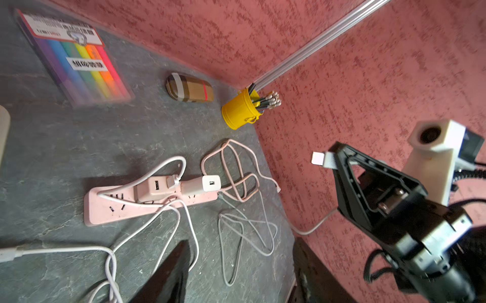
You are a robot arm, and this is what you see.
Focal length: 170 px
Input: If the pink power strip is struck on the side facing toward the white plug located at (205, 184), which way does it get knocked from the camera's view, left or right?
A: left
B: right
Output: A: left
Input: Taking error as where the robot ended minus where it should be, in image x increasing rightward: if it should be at the white plug but ended at the pink power strip, is the error negative or positive?
A: positive
B: negative
Output: B: negative
